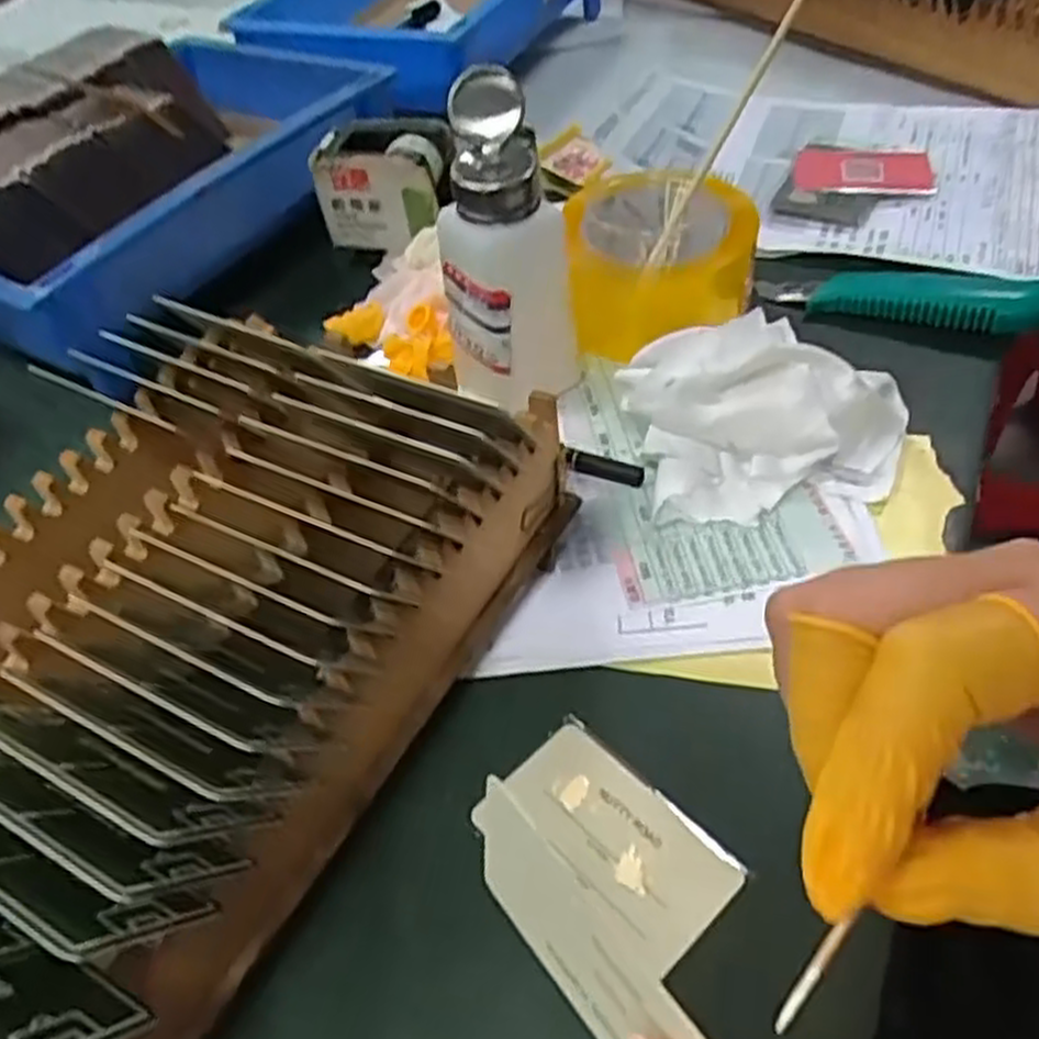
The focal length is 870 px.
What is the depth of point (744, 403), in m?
0.37
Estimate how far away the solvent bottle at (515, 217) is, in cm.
41.4
